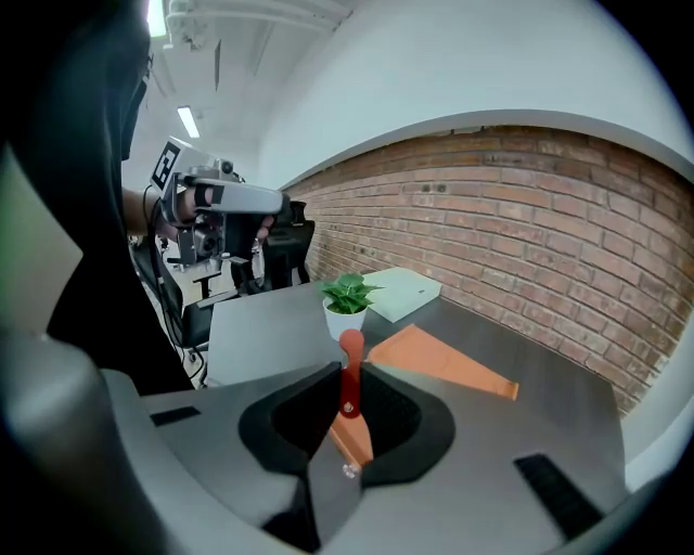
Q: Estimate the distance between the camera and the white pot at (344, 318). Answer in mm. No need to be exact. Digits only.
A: 364
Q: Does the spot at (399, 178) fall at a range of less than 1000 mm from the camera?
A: yes
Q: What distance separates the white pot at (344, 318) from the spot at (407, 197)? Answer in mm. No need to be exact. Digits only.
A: 664
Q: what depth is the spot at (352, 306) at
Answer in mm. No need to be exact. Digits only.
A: 371
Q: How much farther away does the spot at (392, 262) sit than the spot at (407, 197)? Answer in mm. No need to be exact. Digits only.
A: 158
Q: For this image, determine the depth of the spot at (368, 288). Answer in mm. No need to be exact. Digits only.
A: 402
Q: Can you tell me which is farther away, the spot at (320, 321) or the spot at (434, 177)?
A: spot at (434, 177)
